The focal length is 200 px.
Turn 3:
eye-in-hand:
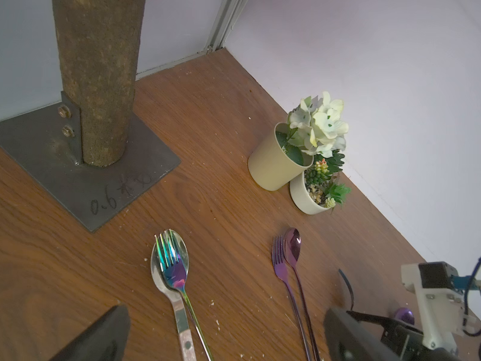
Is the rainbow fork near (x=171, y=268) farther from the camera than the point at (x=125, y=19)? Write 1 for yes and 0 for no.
1

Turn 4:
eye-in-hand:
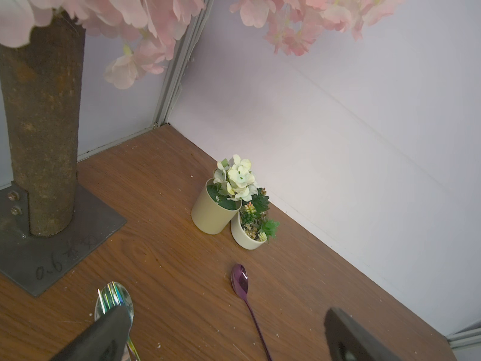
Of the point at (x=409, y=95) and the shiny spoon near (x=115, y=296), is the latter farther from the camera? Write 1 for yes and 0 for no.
0

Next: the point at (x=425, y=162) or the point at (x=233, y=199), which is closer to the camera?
The point at (x=233, y=199).

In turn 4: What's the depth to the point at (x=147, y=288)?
278 millimeters.

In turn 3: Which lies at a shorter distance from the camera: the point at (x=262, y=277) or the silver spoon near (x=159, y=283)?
The silver spoon near (x=159, y=283).

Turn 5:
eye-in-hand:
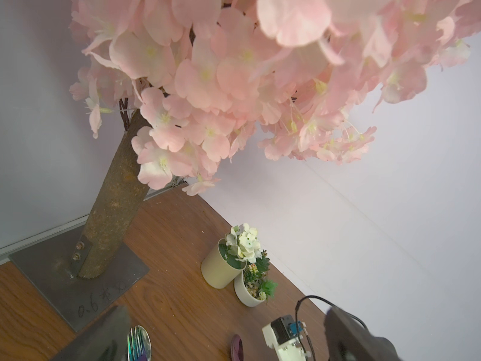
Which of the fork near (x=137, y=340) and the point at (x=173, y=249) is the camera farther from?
The point at (x=173, y=249).

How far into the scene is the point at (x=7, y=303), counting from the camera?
221 millimeters.

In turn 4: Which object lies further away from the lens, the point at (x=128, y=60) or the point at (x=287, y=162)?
The point at (x=287, y=162).

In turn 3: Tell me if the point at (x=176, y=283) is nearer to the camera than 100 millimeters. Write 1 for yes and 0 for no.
0

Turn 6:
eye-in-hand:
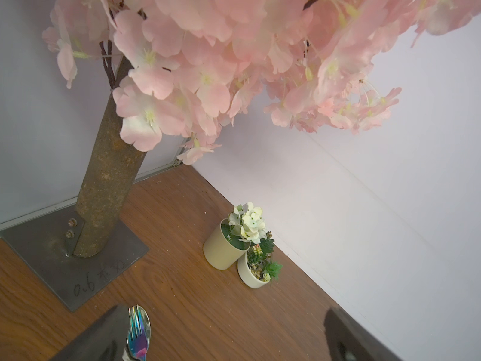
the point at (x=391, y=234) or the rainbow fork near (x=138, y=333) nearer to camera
The rainbow fork near (x=138, y=333).

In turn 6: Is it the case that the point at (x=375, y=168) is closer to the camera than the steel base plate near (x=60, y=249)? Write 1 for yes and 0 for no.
0

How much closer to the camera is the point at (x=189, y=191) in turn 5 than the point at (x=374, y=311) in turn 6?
431 millimeters.

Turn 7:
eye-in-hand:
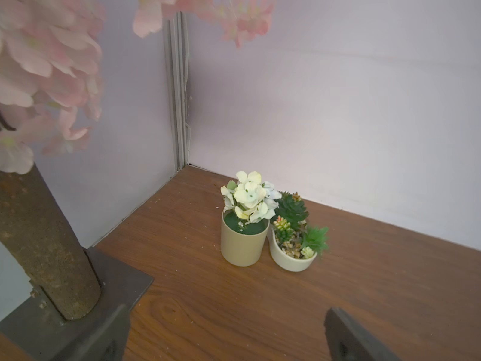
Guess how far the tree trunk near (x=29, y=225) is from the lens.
160 millimeters.

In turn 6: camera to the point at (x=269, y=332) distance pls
415 millimeters.

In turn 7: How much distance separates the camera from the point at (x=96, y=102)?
154 millimeters.

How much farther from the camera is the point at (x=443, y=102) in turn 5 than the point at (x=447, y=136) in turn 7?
84 millimeters.

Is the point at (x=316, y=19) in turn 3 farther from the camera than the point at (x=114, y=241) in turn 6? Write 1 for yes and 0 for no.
1

